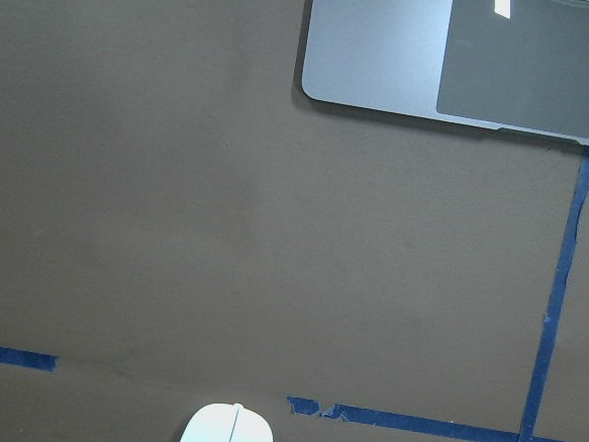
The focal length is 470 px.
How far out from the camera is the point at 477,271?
0.989 feet

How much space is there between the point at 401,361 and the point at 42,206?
9.46 inches

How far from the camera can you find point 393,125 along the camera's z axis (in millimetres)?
294

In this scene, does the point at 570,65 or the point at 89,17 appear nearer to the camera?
the point at 89,17

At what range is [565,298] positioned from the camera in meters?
0.306

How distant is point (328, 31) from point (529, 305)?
0.216 meters

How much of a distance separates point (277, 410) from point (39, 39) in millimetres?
266

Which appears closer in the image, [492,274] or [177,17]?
[177,17]

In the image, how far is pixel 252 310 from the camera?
0.292 meters

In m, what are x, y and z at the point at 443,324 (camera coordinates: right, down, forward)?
(0.095, 0.066, 0.301)

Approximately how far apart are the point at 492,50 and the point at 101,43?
240 mm

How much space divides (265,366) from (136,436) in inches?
3.52

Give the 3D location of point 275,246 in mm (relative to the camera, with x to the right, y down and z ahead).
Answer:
(-12, 16, 292)

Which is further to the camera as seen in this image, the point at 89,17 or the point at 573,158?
the point at 573,158

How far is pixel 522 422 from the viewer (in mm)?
307

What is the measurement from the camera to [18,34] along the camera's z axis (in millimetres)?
276

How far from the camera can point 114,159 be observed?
0.283 metres

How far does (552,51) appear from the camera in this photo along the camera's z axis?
29.7 cm

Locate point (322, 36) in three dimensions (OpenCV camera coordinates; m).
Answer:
(0.017, -0.112, 0.287)

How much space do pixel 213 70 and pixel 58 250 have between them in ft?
0.470

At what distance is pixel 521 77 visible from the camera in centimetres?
29.6
